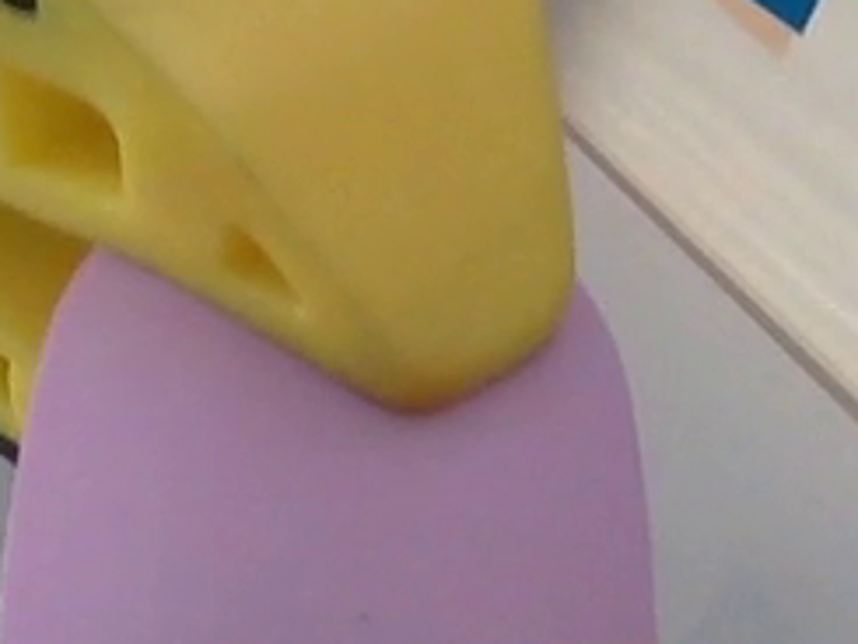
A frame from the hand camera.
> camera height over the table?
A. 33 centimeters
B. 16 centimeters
A
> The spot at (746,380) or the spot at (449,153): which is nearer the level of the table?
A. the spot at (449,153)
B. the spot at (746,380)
B
